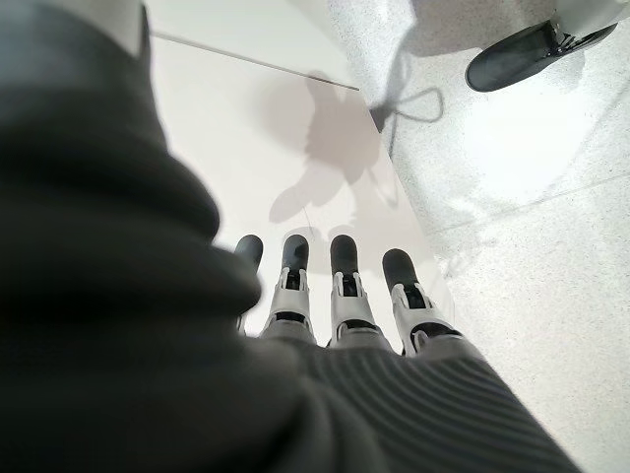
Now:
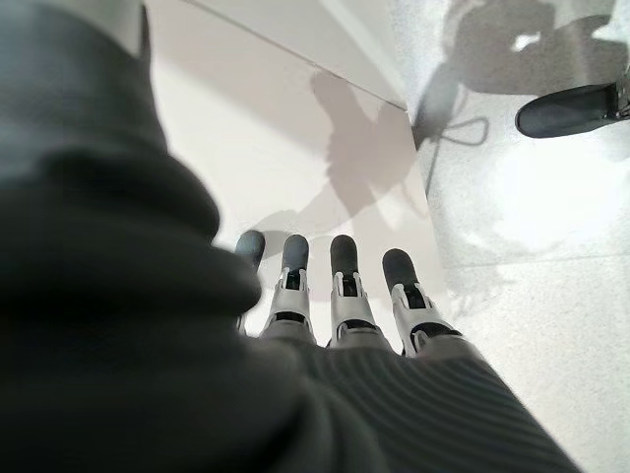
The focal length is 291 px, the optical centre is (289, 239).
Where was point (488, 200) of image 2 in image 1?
[455, 160]
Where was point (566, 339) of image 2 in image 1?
[555, 278]
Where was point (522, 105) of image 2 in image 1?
[469, 62]
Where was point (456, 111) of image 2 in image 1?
[407, 80]
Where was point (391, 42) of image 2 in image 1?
[330, 24]
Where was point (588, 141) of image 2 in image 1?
[536, 84]
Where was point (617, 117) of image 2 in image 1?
[560, 53]
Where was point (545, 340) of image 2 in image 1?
[536, 283]
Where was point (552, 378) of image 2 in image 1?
[550, 318]
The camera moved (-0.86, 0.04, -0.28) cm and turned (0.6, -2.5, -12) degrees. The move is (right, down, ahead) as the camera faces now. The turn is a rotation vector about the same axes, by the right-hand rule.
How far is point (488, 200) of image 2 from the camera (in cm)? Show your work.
Match in image 1: (455, 160)
Lens distortion: small
With the camera's turn undone = (455, 160) rotated by (-0.6, 2.5, 12) degrees = (485, 200)
Parallax in x = 485 − 488 = -3 px, too small to triangulate
Estimated depth ≈ 48.2 cm
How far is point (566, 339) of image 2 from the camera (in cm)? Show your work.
Match in image 1: (555, 278)
Lens distortion: small
With the camera's turn undone = (555, 278) rotated by (-0.6, 2.5, 12) degrees = (565, 341)
Parallax in y = 341 − 339 = 2 px, too small to triangulate
Estimated depth ≈ 46.2 cm
